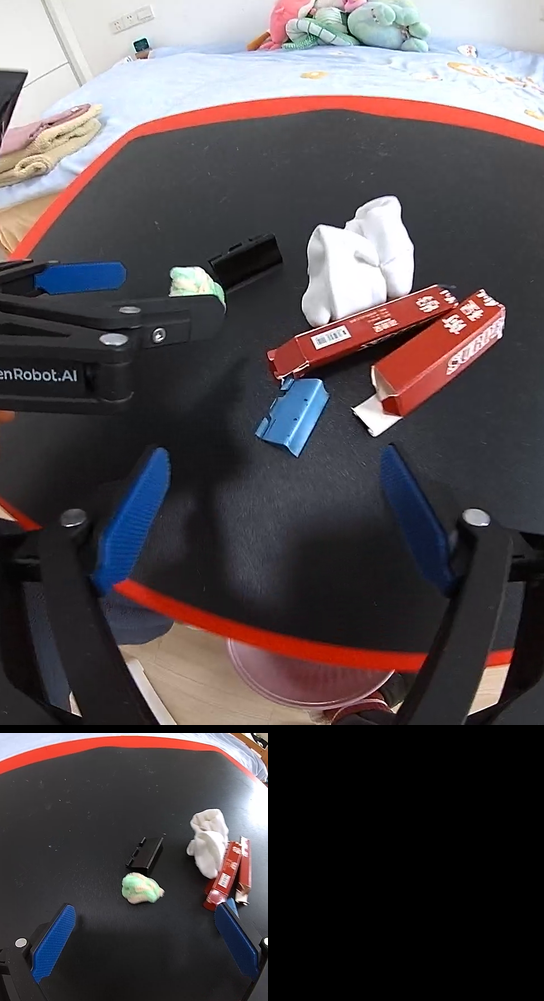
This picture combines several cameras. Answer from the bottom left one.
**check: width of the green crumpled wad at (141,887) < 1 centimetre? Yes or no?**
No.

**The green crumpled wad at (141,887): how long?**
3.6 centimetres.

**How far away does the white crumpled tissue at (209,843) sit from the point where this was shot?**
15.8 centimetres.

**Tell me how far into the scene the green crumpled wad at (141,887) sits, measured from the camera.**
14.1 centimetres.

